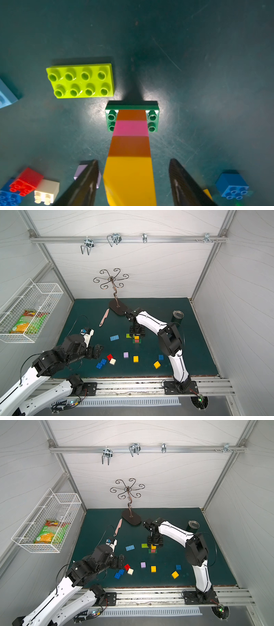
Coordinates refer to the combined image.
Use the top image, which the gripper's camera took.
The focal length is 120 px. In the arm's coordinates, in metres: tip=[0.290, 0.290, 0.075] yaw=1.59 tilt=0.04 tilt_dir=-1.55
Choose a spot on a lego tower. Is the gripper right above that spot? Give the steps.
Lego tower: pixel (129, 142)
Spot straight below the gripper: (133, 119)
Gap right in the picture ≈ -0.002 m
Gap up in the picture ≈ 0.021 m (measured in the arm's xy plane; from this camera angle, the point appears below the landing spot)
Picture right, in the arm's axes = (cos(yaw), sin(yaw)) = (cos(1.59), sin(1.59)) = (-0.019, 1.000)
Picture up, in the arm's axes = (-sin(yaw), cos(yaw)) = (-1.000, -0.019)
Move = gap right × picture right + gap up × picture up = -0.002 × (-0.019, 1.000) + 0.021 × (-1.000, -0.019) = (-0.021, -0.002) m
Target = tip + move = (0.290, 0.290) + (-0.021, -0.002) = (0.269, 0.288) m
Distance to move = √((-0.021)² + (-0.002)²) = 0.021 m
Lined up (within 0.02 m)? 0.021 ≥ 0.02, so no
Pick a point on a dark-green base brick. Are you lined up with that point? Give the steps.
Dark-green base brick: pixel (111, 116)
Spot straight below the gripper: (133, 119)
Gap right in the picture ≈ -0.027 m
Gap up in the picture ≈ 0.011 m
Picture right, in the arm's axes = (cos(yaw), sin(yaw)) = (cos(1.59), sin(1.59)) = (-0.019, 1.000)
Picture up, in the arm's axes = (-sin(yaw), cos(yaw)) = (-1.000, -0.019)
Move = gap right × picture right + gap up × picture up = -0.027 × (-0.019, 1.000) + 0.011 × (-1.000, -0.019) = (-0.010, -0.027) m
Target = tip + move = (0.290, 0.290) + (-0.010, -0.027) = (0.280, 0.263) m
Distance to move = √((-0.010)² + (-0.027)²) = 0.029 m
Lined up (within 0.02 m)? 0.029 ≥ 0.02, so no
